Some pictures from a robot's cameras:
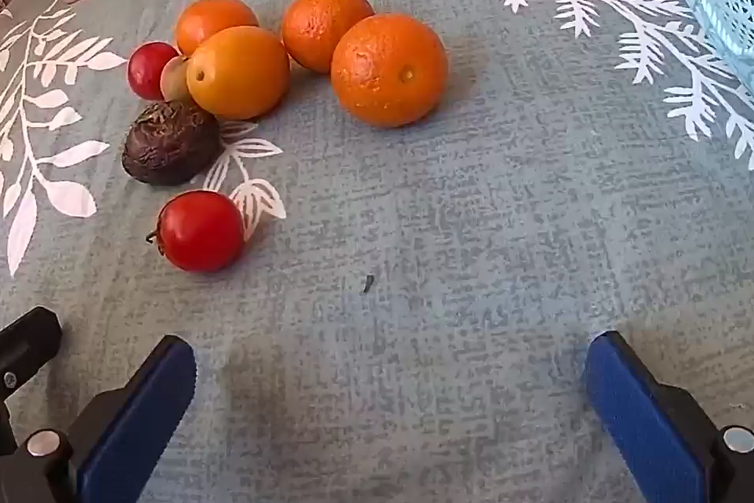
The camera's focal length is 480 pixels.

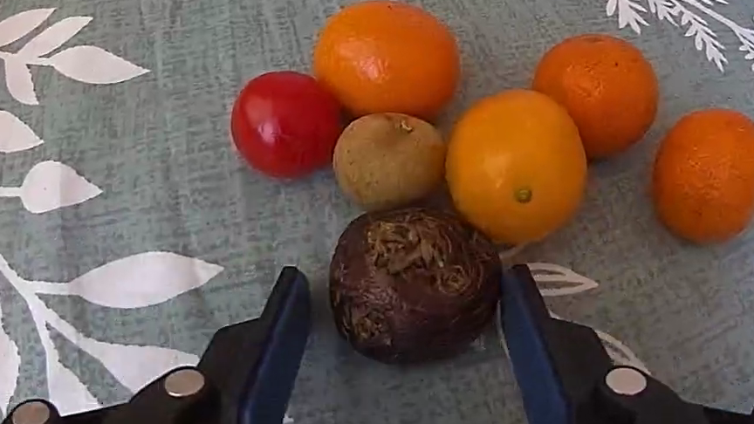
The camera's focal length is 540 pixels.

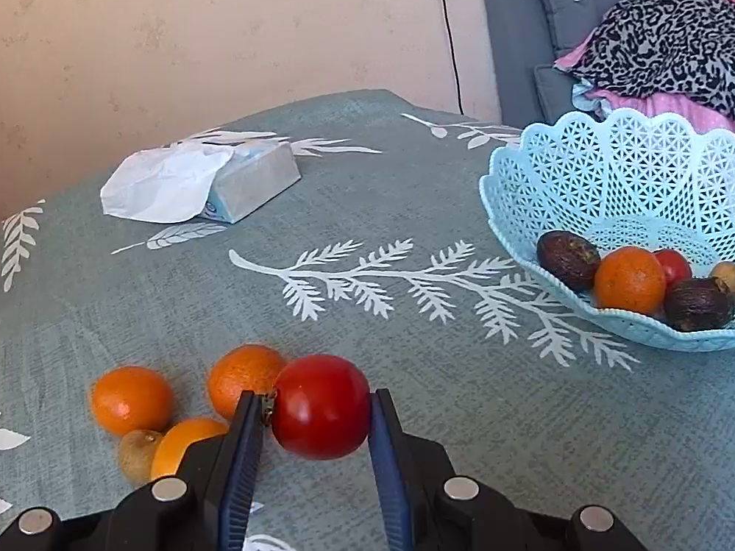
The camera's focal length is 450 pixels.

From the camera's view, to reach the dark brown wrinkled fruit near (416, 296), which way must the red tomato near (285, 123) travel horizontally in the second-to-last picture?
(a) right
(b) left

a

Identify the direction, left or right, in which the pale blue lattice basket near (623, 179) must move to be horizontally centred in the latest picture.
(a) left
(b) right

a

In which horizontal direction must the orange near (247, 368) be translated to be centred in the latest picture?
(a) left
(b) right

b

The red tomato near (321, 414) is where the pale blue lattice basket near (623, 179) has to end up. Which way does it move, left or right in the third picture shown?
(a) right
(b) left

b

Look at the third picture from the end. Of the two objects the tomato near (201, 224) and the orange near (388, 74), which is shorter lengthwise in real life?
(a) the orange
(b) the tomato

b

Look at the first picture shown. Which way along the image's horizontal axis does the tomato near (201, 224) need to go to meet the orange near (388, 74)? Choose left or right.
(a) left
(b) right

b

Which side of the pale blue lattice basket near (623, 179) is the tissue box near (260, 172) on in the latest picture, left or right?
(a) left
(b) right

a

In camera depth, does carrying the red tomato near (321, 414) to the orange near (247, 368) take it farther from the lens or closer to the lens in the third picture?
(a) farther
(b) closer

a

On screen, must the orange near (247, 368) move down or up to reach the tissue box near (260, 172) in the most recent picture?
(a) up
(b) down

a

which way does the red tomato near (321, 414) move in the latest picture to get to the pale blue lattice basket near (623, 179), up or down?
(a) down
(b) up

b

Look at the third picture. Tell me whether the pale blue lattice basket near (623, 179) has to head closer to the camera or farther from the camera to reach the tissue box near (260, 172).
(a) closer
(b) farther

b

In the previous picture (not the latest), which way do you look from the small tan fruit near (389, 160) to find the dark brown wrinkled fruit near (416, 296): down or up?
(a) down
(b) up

a

